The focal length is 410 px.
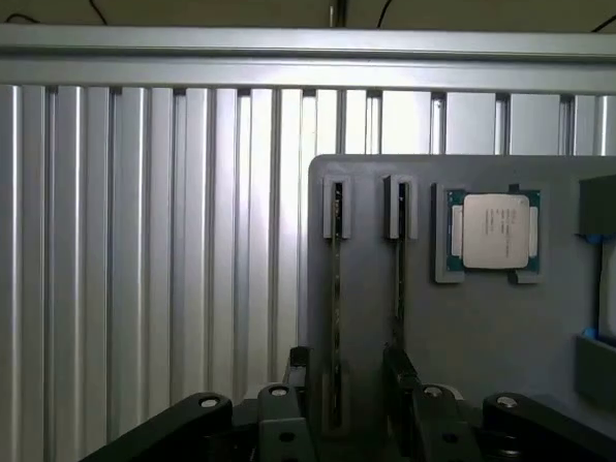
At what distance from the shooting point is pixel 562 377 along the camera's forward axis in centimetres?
23.9

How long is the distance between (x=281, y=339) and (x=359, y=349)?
49 millimetres

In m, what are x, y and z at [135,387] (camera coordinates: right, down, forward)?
(-0.109, 0.099, 0.255)

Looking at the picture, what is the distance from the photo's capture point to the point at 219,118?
10.05 inches

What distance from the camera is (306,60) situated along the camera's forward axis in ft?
0.836

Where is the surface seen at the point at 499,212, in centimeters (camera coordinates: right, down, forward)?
(10.8, -1.0, 22.6)

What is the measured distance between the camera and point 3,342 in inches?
10.13

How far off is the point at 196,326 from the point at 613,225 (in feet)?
0.796

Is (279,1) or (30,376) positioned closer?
(30,376)

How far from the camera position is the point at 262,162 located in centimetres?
25.4

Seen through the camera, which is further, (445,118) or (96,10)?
(96,10)

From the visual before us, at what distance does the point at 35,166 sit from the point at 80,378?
13.7cm

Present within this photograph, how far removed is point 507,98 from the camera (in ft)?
0.823

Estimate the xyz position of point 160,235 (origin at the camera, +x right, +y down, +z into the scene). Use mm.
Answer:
(-92, 3, 256)

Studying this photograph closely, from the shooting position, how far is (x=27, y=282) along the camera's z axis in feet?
0.844

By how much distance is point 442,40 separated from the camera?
9.80 inches

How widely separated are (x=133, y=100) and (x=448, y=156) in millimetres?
196

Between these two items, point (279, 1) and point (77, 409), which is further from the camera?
point (279, 1)

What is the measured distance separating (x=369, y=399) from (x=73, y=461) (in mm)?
192

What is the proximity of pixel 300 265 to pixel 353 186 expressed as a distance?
0.058m

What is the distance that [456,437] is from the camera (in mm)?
81
